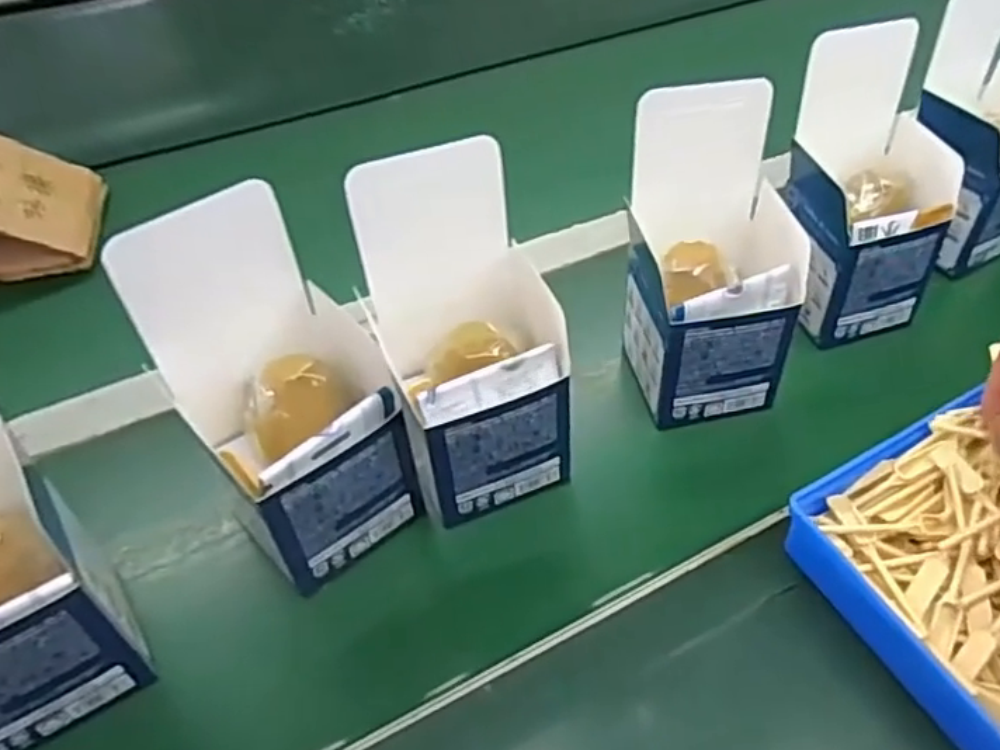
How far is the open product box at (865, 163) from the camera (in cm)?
55.7
